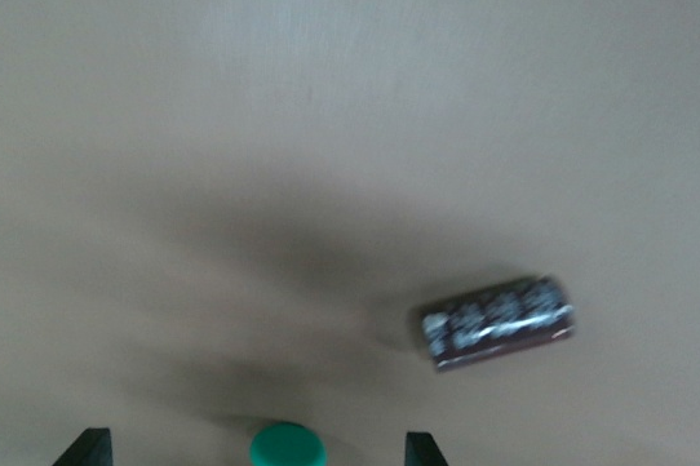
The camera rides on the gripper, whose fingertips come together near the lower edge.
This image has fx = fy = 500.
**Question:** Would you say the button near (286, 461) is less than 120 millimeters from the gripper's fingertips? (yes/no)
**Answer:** yes

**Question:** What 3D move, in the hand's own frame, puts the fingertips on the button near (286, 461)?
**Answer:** right by 7 millimeters, down by 45 millimeters, forward by 72 millimeters

